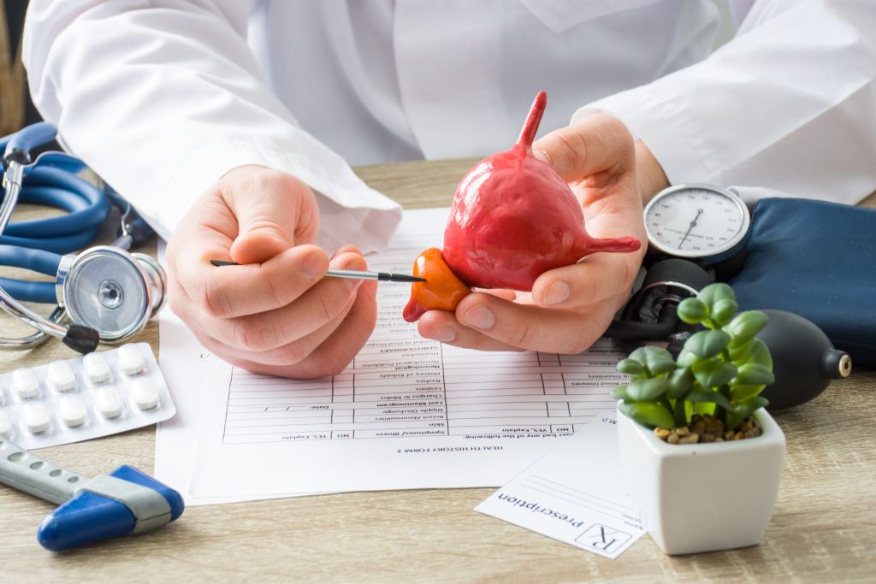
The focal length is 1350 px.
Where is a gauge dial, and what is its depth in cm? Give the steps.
Pixel: (695, 221)
Edges: (645, 221), (749, 221)
Span in pixels = 749 - 645 = 104 px
Actual span: about 5.4 cm
Depth = focal length * actual span / span in pixels = 1350 * 5.4 / 104 = 70.1 cm
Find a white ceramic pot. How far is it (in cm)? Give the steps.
Pixel: (703, 486)
Edges: (628, 480), (777, 491)
Span in pixels = sqrt((777 - 628)^2 + (491 - 480)^2) = 149 px
Actual span: about 5.6 cm
Depth = focal length * actual span / span in pixels = 1350 * 5.6 / 149 = 50.7 cm
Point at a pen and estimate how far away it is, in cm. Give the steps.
Pixel: (347, 273)
Edges: (210, 262), (424, 280)
Span in pixels = sqrt((424 - 210)^2 + (280 - 262)^2) = 215 px
Actual span: about 9.5 cm
Depth = focal length * actual span / span in pixels = 1350 * 9.5 / 215 = 59.7 cm
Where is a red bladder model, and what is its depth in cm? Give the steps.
Pixel: (506, 227)
Edges: (403, 315), (564, 180)
Span in pixels = sqrt((564 - 403)^2 + (315 - 180)^2) = 210 px
Actual span: about 9.1 cm
Depth = focal length * actual span / span in pixels = 1350 * 9.1 / 210 = 58.5 cm
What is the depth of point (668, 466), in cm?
49.9
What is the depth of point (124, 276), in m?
0.694
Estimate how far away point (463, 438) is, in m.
0.602
